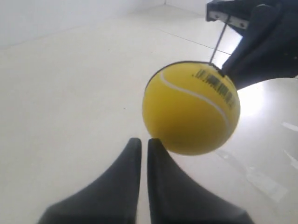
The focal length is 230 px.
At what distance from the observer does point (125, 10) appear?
2.991 feet

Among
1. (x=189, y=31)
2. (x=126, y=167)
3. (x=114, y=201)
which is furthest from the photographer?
(x=189, y=31)

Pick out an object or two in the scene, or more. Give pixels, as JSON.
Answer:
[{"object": "ball", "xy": [191, 112]}]

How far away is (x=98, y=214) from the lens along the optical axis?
0.052 m

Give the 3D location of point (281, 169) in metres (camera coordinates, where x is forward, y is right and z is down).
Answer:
(0.372, 0.214, 0.108)

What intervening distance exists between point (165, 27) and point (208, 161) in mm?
634

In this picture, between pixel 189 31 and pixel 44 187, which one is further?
pixel 189 31

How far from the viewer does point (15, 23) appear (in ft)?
1.839

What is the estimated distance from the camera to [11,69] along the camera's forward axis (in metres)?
0.495

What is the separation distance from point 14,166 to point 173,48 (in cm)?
54.2

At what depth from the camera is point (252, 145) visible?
40.8 centimetres

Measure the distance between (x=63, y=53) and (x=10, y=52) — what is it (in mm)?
119

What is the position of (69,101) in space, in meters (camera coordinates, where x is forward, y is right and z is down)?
(0.433, -0.149, 0.000)

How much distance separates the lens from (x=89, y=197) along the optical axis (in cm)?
6.3

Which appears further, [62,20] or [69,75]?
[62,20]

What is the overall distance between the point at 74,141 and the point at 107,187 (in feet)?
1.002

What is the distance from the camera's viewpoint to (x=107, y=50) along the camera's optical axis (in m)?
0.639

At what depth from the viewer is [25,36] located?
1.960 ft
